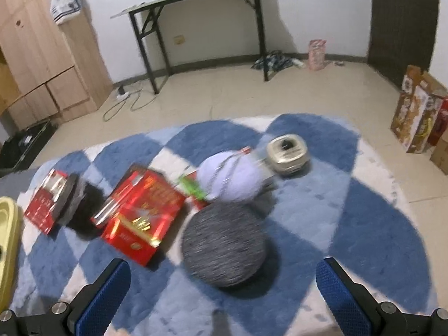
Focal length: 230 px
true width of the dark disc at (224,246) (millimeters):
77
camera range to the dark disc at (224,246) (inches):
7.8
